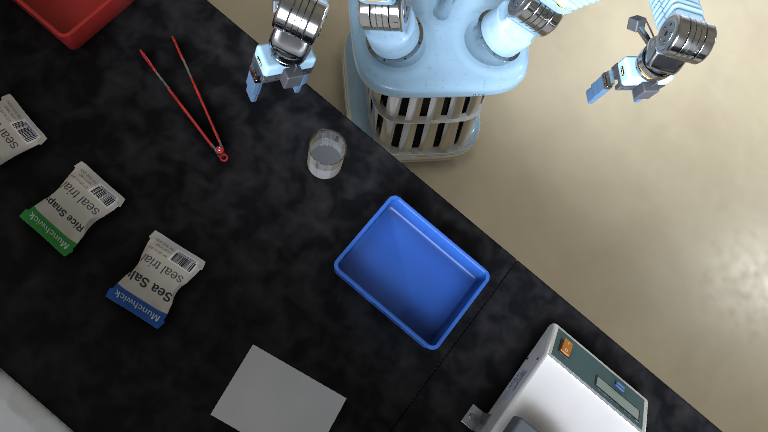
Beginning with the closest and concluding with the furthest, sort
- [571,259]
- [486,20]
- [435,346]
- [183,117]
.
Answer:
[435,346]
[183,117]
[486,20]
[571,259]

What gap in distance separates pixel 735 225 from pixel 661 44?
5.247 feet

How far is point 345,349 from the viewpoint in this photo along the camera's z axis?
1.115 metres

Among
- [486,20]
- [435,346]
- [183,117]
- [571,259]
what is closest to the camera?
[435,346]

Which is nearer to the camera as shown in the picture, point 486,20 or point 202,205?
point 202,205

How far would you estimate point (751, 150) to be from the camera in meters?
2.387

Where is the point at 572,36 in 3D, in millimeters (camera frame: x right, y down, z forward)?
(757, -721, 2372)

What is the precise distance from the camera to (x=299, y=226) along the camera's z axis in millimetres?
1155

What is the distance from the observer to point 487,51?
1.631 metres

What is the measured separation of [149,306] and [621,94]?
1986mm

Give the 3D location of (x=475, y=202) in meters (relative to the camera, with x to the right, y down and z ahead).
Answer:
(0.332, -0.049, 2.140)

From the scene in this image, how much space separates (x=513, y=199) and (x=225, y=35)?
1.280 metres

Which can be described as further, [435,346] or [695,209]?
[695,209]

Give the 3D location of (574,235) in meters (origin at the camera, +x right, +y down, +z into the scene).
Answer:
(0.701, 0.072, 2.174)

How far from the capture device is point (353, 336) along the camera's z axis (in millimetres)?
1123

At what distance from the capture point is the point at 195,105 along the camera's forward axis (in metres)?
1.176

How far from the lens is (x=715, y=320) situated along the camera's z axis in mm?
2189

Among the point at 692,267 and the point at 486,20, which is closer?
the point at 486,20

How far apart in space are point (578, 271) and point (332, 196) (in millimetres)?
1282

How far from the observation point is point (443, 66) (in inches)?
65.10

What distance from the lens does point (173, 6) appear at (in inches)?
47.89

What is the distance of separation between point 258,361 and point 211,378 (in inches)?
3.42

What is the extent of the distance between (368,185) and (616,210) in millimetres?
1373
